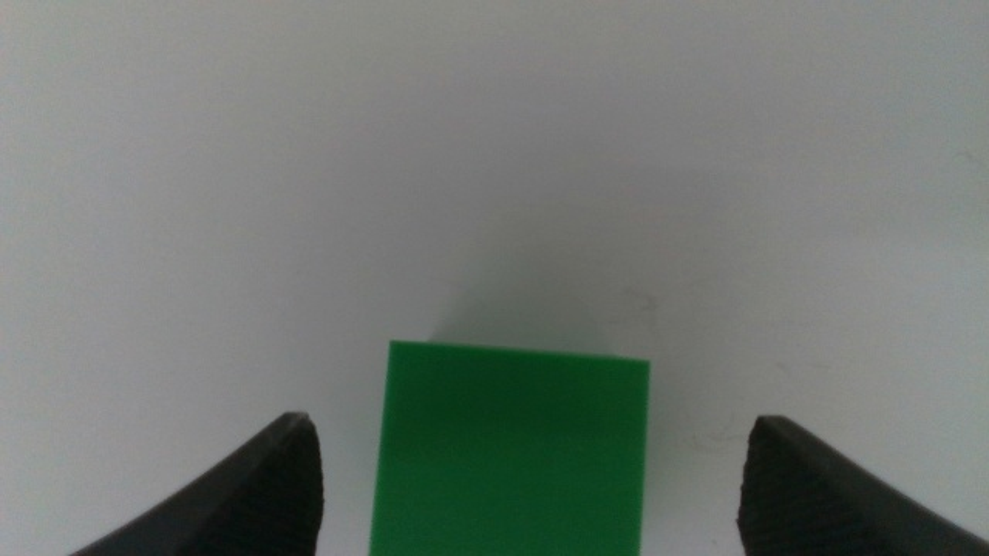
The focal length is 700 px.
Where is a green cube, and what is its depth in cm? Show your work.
Pixel: (515, 448)
Endpoints: (381, 447), (644, 464)
Apparent span = sqrt((644 - 381)^2 + (464 - 447)^2) = 264 px
Physical span ≈ 5.4 cm
Distance from the camera = focal length * physical span / apparent span = 700 * 5.4 / 264 = 14.3 cm
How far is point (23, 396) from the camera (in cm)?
17.8
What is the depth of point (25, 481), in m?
0.176
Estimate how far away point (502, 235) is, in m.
0.177
